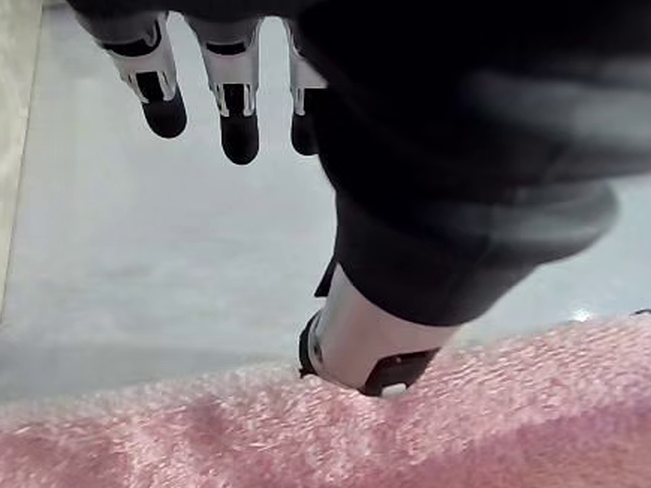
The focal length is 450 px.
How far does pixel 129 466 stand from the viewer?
0.512ft

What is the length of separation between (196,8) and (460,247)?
0.062 meters

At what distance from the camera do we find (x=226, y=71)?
14.4 centimetres

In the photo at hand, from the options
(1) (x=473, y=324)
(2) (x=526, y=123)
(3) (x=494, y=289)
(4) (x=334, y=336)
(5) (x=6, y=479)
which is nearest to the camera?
(2) (x=526, y=123)

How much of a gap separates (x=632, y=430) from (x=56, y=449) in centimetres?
20.6

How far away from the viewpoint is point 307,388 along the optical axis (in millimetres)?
168

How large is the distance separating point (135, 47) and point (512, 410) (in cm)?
17.1

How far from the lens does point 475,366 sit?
0.174m

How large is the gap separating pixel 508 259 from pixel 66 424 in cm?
16.8

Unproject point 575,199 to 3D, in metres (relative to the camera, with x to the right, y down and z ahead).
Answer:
(0.034, -0.006, 0.065)

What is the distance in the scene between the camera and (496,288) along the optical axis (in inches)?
3.00

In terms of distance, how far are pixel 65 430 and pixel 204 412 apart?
51mm

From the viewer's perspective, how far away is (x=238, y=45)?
0.131 metres

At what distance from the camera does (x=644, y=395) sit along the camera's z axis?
178 millimetres

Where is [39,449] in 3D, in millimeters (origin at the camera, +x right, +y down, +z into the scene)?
(-101, 73, 158)

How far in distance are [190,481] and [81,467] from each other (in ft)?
0.126

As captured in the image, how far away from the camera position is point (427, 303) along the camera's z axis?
8.1 cm

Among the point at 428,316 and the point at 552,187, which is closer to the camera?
the point at 552,187

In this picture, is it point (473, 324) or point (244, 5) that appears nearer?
point (244, 5)

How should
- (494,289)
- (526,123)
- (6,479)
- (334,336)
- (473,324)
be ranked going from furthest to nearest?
(473,324) > (6,479) > (334,336) > (494,289) > (526,123)

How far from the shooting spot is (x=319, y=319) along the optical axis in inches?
4.61

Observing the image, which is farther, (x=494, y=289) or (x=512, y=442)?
(x=512, y=442)

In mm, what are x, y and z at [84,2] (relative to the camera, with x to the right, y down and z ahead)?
(-45, -45, 79)
